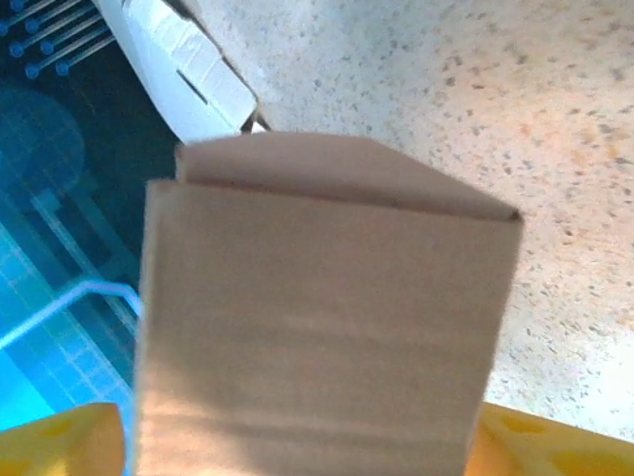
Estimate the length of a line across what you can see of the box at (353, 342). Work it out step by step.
Real size ≈ 4.5 cm
Edges: (139, 336), (494, 347)
Size in pixels = √((494 - 139)² + (347 - 336)²) = 355 px
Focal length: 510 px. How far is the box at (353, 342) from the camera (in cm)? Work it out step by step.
Depth = focal length · real size / size in pixels = 510 · 4.5 / 355 = 6.5 cm
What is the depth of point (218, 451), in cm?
7.0
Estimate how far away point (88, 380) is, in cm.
79.7
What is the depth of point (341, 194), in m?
0.061
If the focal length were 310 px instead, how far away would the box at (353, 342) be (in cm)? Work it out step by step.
Depth = focal length · real size / size in pixels = 310 · 4.5 / 355 = 3.9 cm
